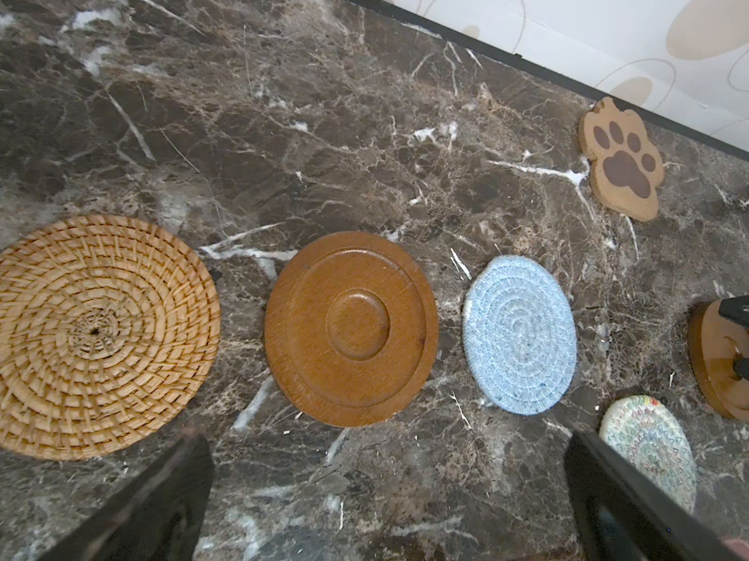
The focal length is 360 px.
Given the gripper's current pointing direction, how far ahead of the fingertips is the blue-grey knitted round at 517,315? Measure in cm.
Still 16.0 cm.
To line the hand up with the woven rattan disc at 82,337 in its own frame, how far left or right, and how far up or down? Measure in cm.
To center the woven rattan disc at 82,337 on the tool axis, the gripper moves 14.5 cm to the left and 2.4 cm down.
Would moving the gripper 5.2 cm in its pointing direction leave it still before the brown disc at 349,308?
Yes
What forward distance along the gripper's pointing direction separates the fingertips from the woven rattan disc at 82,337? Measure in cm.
Around 7.6 cm forward.
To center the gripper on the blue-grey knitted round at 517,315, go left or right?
I'd say right.
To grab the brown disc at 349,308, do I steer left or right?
Left, that's it.
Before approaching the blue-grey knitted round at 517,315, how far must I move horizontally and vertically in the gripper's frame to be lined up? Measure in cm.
The gripper should go 9.8 cm to the right and 7.6 cm down.
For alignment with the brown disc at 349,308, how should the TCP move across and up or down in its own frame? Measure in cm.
The alignment correction needed for the brown disc at 349,308 in the tool frame is 2.3 cm to the left and 4.3 cm down.
